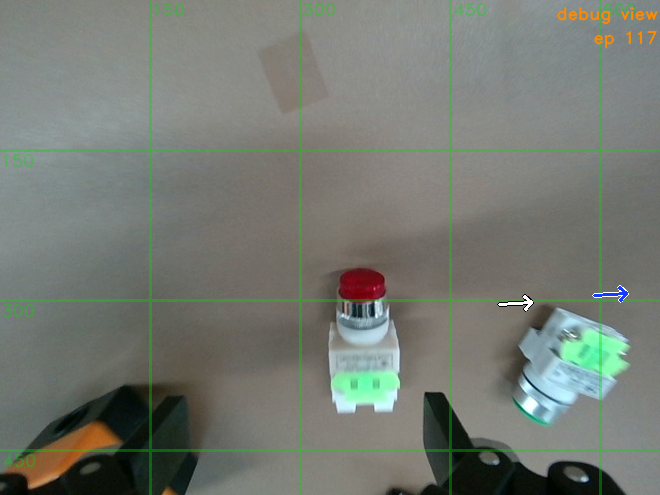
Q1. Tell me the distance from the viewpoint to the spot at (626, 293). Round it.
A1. Approximately 22 cm

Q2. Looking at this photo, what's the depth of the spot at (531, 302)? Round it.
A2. Approximately 22 cm

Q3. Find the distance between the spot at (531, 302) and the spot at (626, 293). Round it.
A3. Approximately 5 cm

